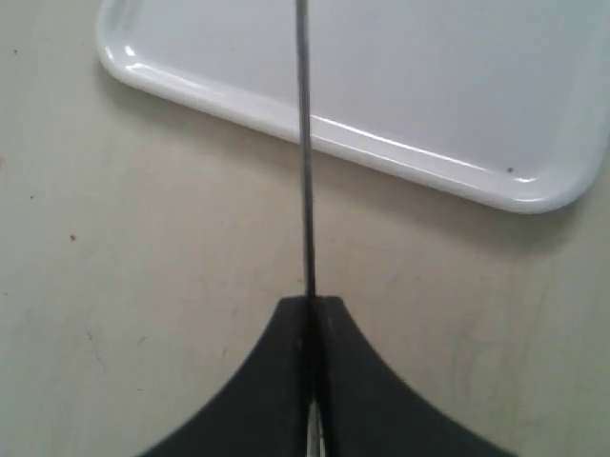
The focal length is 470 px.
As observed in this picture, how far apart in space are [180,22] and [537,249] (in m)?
0.214

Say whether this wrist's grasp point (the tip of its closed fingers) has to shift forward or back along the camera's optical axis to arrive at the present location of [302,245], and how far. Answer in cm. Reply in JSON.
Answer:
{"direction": "forward", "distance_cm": 11.6}

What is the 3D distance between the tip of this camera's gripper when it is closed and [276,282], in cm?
11.8

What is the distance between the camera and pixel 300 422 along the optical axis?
74 millimetres

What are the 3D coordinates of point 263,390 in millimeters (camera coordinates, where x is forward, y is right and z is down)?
(76, -6, 30)

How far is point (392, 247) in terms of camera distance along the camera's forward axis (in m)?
0.227

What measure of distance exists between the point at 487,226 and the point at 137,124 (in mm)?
188

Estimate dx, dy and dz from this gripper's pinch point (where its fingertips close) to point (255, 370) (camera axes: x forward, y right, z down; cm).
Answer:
(-3.7, -1.0, -0.3)

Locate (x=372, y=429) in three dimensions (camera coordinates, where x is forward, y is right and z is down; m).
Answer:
(0.064, 0.009, 0.030)

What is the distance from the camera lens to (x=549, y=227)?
0.215 metres

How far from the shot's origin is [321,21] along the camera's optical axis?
24.2cm

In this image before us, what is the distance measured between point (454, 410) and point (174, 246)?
0.517 feet

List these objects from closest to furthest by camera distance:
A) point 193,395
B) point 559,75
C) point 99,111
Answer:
point 559,75, point 193,395, point 99,111

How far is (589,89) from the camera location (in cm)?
21.5

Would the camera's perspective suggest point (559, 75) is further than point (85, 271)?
No

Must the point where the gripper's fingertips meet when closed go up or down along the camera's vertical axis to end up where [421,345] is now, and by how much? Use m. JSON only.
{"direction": "down", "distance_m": 0.033}

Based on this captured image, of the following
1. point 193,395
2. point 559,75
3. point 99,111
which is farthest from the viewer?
point 99,111

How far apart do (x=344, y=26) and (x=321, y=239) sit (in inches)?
4.28

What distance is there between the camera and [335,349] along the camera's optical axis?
0.089 m

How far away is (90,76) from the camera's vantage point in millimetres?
265

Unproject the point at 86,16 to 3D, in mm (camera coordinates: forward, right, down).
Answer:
(269, -123, -108)

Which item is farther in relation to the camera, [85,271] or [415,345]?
[85,271]

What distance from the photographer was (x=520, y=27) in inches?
8.82

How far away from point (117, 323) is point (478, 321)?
0.182 metres

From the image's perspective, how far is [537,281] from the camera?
0.702 feet

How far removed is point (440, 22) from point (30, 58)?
0.229 m
